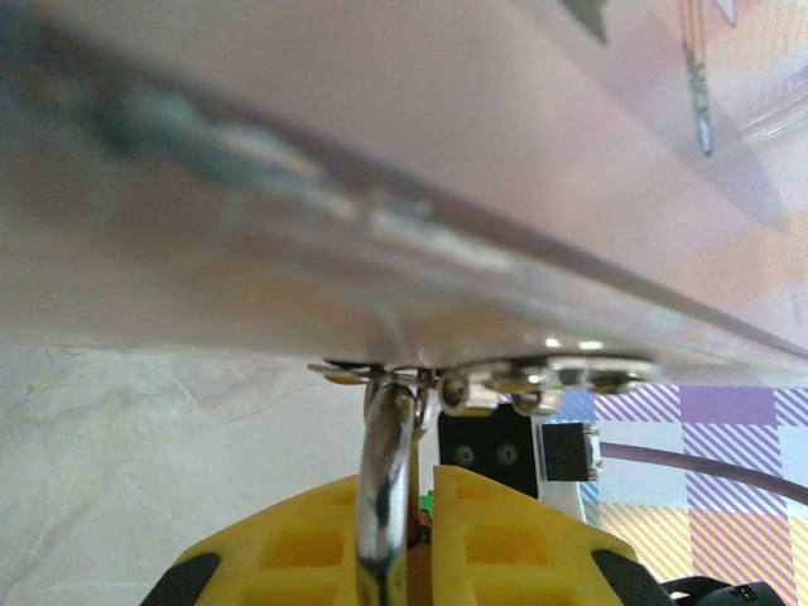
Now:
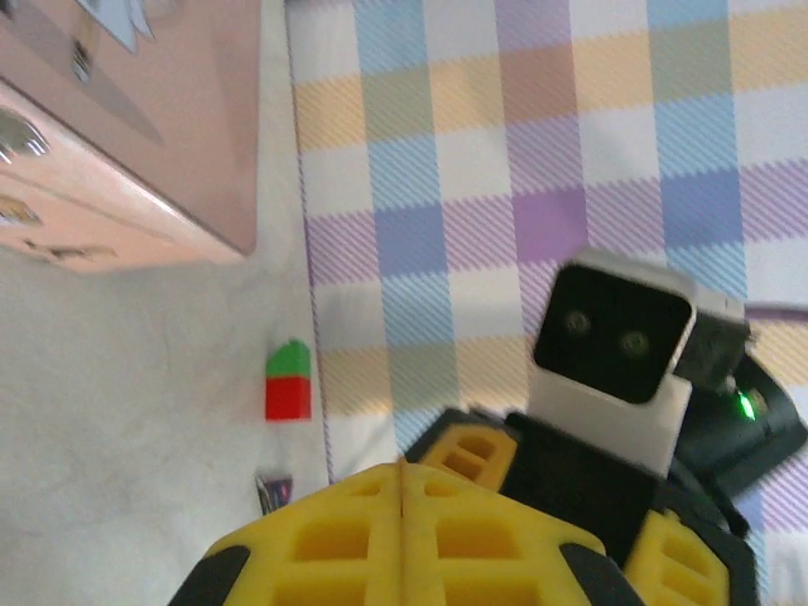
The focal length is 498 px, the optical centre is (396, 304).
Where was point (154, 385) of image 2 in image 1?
hidden
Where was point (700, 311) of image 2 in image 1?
moved
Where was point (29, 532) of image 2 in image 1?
out of view
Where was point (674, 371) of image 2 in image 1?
moved
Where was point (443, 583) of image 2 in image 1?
on the gripper
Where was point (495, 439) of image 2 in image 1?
moved
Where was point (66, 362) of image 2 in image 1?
hidden
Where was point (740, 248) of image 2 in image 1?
out of view
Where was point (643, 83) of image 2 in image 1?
out of view
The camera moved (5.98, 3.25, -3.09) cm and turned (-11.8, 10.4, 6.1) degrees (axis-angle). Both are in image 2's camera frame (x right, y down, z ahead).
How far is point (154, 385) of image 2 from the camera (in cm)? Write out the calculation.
In image 1: hidden, so can't triangulate
Estimated depth ≈ 28.6 cm
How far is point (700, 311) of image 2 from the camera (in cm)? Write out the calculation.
In image 1: it moved, so can't triangulate
Estimated depth ≈ 14.3 cm
